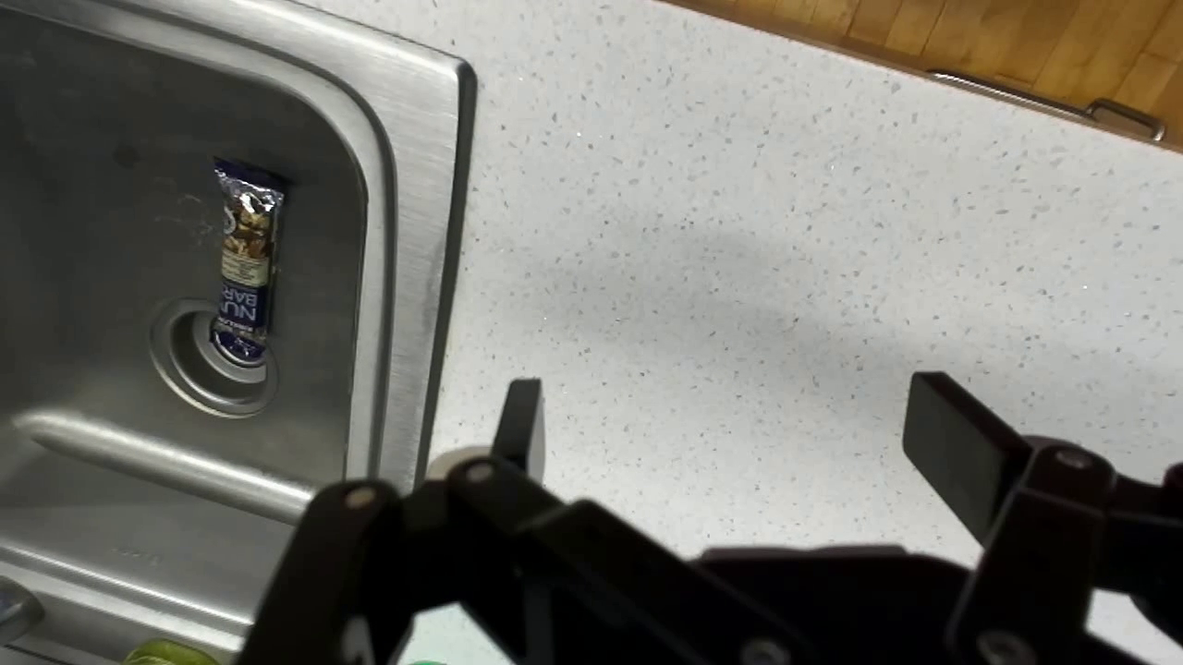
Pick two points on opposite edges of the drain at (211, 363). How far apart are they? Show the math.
Actual size ≈ 11.3 cm
Edge pixels: (157, 315), (262, 409)
Size in pixels = √((262 − 157)² + (409 − 315)²) = 141 px
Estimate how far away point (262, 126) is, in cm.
45.6
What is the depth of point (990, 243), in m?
0.292
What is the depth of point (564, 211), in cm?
31.5
